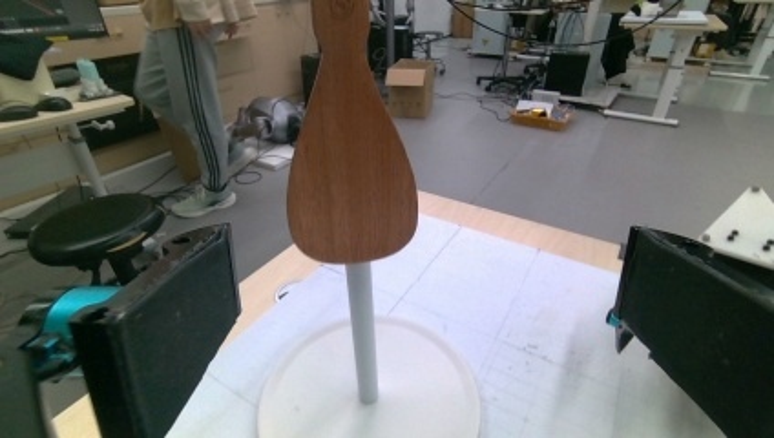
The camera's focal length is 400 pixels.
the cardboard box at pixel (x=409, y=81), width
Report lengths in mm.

Approximately 337 mm.

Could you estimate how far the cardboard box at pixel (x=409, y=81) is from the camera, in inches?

Approximately 113 in.

